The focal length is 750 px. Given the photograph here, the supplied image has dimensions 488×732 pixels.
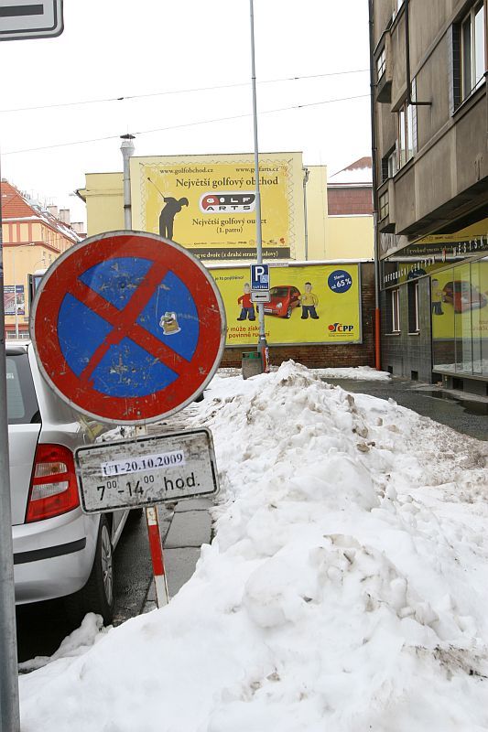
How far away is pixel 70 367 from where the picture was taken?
2.75 m

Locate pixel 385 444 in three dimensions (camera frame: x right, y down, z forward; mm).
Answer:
(1544, 852, 8172)

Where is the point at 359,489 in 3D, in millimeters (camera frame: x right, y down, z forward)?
(636, 678, 4137)

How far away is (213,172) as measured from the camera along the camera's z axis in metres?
36.2

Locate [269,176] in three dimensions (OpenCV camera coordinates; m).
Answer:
(1.25, -9.30, 36.75)

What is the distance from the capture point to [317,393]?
8523 millimetres

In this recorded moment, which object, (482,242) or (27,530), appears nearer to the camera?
(27,530)

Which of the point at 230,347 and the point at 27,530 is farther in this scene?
the point at 230,347

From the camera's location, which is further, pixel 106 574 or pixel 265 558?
pixel 106 574

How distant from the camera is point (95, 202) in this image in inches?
1714

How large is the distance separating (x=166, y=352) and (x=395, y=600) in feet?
4.09

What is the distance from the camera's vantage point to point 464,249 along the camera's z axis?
14.5 metres

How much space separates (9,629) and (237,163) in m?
35.6

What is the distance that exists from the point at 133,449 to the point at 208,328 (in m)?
0.53

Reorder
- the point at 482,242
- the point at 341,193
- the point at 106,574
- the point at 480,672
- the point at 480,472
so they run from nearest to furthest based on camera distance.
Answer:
1. the point at 480,672
2. the point at 106,574
3. the point at 480,472
4. the point at 482,242
5. the point at 341,193

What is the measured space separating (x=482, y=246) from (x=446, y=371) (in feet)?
12.3

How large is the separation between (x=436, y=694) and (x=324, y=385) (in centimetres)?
801

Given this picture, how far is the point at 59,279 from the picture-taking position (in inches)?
109

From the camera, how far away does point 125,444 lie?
2.77 metres

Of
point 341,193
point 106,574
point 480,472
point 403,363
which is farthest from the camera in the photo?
point 341,193

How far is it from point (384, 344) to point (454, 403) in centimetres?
1069

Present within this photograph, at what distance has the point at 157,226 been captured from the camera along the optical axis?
118ft

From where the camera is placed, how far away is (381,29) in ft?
66.6
